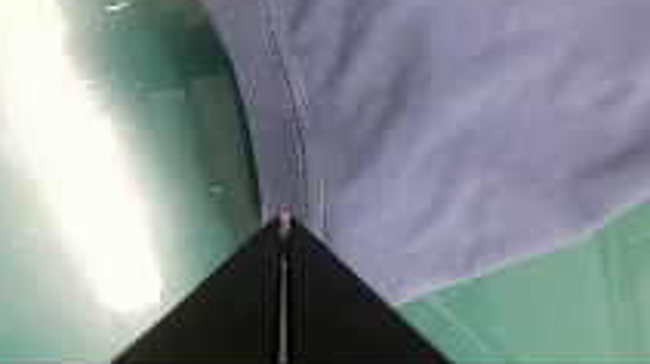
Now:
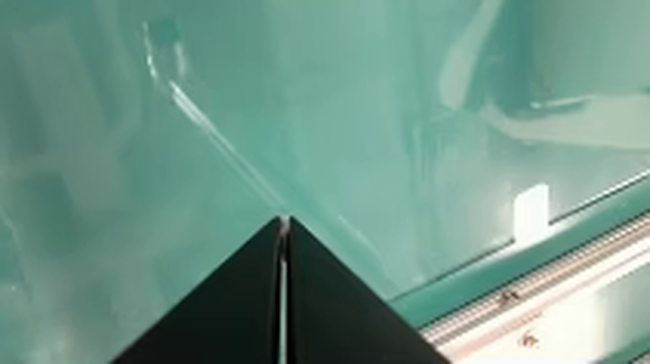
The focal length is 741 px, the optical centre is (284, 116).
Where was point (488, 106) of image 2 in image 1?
out of view
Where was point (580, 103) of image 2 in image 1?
out of view
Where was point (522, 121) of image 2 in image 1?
out of view
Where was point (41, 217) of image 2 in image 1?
out of view
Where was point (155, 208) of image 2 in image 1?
out of view
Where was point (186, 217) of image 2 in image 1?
out of view
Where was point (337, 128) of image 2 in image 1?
out of view
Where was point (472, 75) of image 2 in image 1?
out of view
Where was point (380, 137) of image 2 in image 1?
out of view
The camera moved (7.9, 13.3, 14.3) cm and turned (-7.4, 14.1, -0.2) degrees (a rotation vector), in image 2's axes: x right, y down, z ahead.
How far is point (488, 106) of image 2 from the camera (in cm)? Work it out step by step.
In image 1: out of view, so can't triangulate
Depth ≈ 39.8 cm
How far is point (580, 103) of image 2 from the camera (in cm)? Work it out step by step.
In image 1: out of view, so can't triangulate
Depth ≈ 42.3 cm
